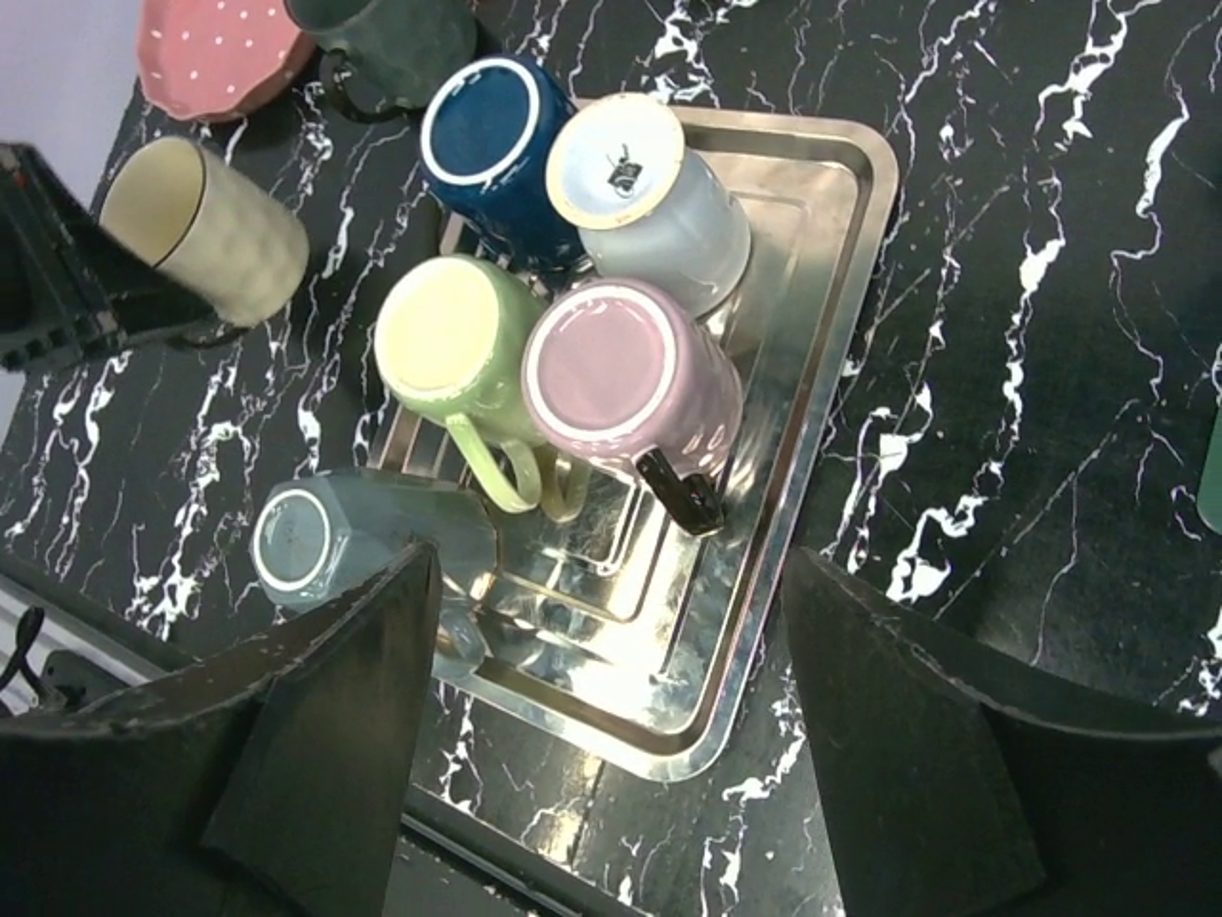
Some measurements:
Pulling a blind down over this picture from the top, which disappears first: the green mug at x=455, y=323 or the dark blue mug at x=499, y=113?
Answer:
the dark blue mug
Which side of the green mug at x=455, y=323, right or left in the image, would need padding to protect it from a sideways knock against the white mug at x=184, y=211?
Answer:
left
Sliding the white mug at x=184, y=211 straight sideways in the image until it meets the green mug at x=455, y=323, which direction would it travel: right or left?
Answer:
right
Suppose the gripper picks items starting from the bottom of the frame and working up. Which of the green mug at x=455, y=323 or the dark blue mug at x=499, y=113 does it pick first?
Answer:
the green mug
